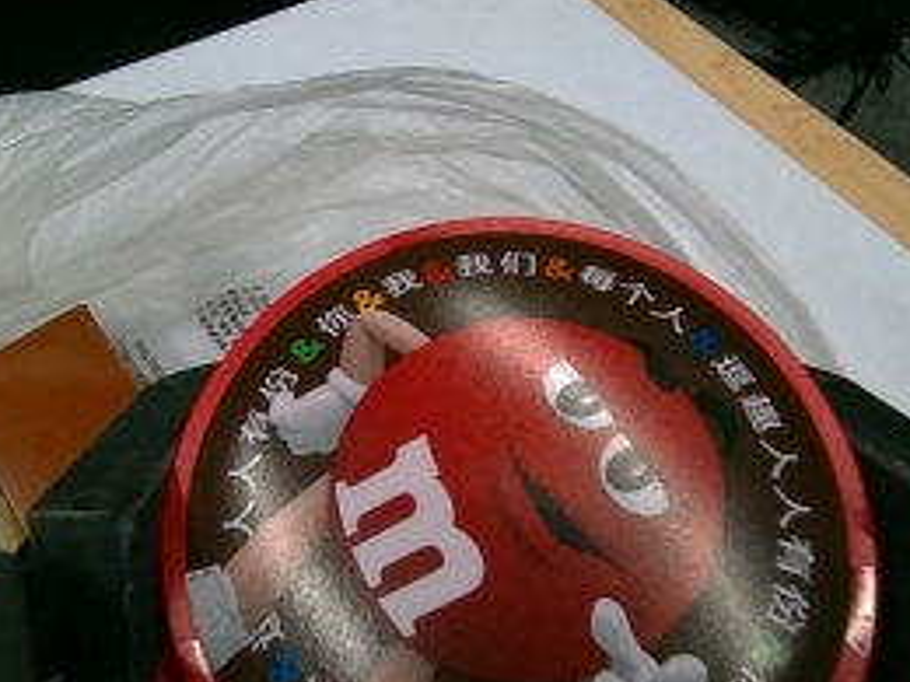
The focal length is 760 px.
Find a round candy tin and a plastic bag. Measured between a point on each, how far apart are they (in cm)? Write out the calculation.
Round candy tin: pixel (523, 550), depth ≈ 7.1 cm
Plastic bag: pixel (152, 211), depth ≈ 23.9 cm
Gap in the image plane ≈ 11.4 cm
Depth gap = 23.9 - 7.1 = 16.8 cm
Total distance = √(gap in the image plane² + depth gap²) = √(11.4² + 16.8²) = 20.3 cm
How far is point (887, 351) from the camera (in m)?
0.312
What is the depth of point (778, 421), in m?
0.075
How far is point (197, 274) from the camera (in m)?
0.277
